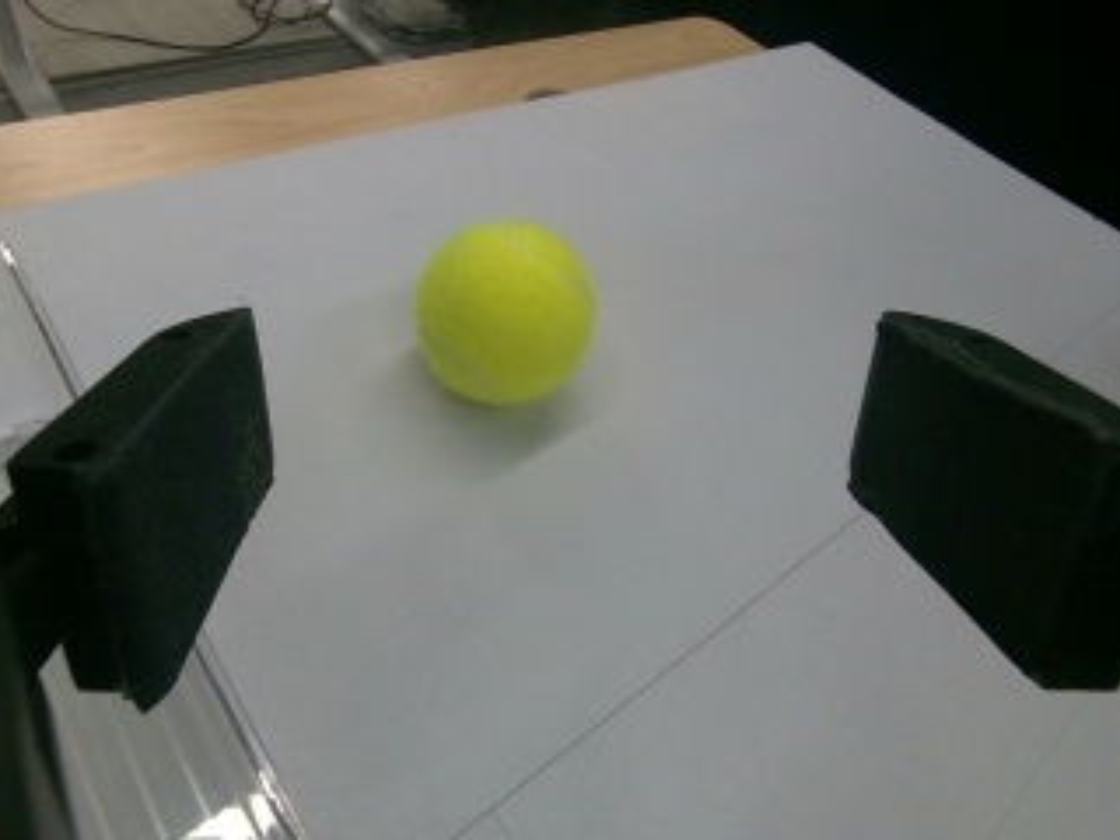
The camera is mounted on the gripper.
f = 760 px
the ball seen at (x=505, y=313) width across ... 6.1 cm
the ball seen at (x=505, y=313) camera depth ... 24.9 cm
